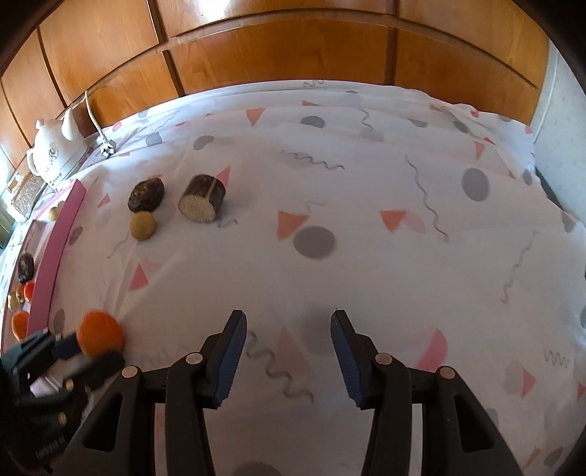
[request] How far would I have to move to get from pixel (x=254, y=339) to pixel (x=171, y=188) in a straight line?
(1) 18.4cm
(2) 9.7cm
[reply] 1
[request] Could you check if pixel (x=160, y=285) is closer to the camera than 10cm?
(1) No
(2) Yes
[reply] 1
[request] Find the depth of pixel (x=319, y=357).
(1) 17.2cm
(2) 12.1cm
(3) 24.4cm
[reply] 2
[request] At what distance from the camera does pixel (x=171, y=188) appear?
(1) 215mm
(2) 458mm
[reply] 1
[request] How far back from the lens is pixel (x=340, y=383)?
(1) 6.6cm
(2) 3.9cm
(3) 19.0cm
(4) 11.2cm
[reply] 4
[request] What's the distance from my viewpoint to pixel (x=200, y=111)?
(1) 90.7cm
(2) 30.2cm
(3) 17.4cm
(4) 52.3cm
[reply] 2
